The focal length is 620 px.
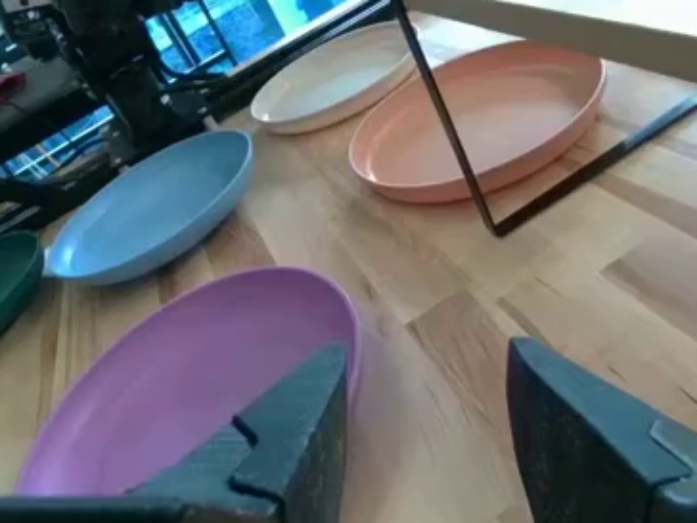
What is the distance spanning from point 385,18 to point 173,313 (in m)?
0.497

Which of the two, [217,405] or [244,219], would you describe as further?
[244,219]

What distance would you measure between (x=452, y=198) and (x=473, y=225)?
0.090ft

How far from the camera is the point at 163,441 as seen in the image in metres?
0.341

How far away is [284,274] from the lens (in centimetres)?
36.5

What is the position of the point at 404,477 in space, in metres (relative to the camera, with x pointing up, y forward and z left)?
(-0.090, 0.259, -0.024)

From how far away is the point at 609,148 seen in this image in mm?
364

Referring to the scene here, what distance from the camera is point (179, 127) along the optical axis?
2.302 ft

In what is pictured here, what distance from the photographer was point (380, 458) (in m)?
0.272

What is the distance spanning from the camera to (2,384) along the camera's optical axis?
1.544ft

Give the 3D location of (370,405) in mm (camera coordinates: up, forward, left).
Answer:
(-69, 297, -11)

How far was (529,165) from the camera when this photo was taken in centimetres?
36.8

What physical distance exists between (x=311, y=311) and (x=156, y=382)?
0.360 feet

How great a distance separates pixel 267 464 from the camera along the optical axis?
6.3 centimetres

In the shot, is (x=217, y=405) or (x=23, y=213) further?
(x=23, y=213)

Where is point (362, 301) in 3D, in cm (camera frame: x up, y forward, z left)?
(-2.3, 35.9, -0.9)

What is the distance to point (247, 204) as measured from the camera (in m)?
0.521

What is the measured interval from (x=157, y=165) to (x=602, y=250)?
0.447m

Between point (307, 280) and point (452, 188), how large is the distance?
0.351ft

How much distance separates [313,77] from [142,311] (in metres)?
0.339

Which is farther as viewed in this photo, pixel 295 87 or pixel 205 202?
pixel 295 87

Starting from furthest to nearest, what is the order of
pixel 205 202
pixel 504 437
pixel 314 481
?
pixel 205 202, pixel 504 437, pixel 314 481

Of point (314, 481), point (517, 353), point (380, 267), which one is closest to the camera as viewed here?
point (314, 481)
